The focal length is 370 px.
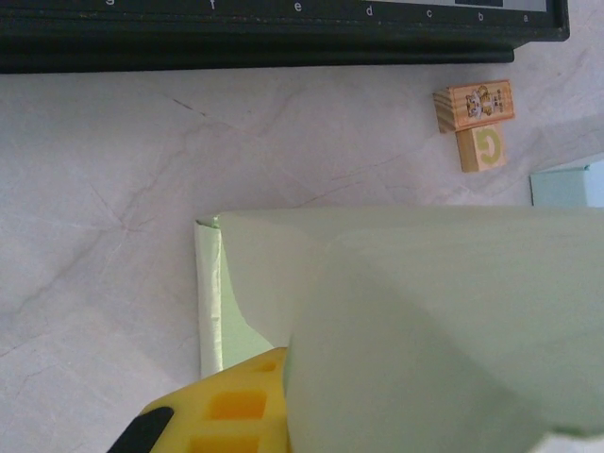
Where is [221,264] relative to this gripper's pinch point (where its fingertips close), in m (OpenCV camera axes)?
(-0.040, -0.016, 0.100)

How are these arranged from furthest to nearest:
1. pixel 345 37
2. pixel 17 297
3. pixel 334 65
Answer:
pixel 334 65 → pixel 345 37 → pixel 17 297

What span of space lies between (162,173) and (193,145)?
0.070 ft

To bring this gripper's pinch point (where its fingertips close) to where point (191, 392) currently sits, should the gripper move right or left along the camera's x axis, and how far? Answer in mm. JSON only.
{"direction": "left", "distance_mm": 20}

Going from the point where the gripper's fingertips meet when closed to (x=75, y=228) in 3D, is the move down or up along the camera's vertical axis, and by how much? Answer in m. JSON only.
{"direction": "up", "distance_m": 0.035}

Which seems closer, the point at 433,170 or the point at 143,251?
the point at 143,251

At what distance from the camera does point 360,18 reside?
18.3 centimetres

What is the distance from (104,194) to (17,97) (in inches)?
2.13

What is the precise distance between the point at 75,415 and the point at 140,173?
120mm

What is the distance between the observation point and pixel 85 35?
5.53 inches

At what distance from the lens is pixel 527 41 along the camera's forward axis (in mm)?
247

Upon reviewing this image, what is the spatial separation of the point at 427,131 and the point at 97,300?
8.87 inches

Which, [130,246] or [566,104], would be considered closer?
[130,246]

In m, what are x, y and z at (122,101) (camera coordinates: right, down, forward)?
(-0.085, -0.061, 0.179)

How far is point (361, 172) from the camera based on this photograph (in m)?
0.234

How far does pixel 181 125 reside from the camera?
190mm

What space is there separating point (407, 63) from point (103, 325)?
238mm

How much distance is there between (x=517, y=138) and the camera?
290 mm

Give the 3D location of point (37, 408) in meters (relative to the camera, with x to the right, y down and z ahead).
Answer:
(-0.119, 0.083, 0.168)

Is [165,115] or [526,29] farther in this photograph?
[526,29]

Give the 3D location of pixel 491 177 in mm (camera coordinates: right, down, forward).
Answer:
(148, -38, 280)

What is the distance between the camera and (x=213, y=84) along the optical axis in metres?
0.196

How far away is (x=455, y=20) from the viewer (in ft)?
0.681

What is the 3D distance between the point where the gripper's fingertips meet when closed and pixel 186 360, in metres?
0.123

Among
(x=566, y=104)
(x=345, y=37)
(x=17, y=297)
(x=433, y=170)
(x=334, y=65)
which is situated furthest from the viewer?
(x=566, y=104)

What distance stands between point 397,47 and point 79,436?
10.63 inches

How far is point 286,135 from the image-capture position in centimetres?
21.3
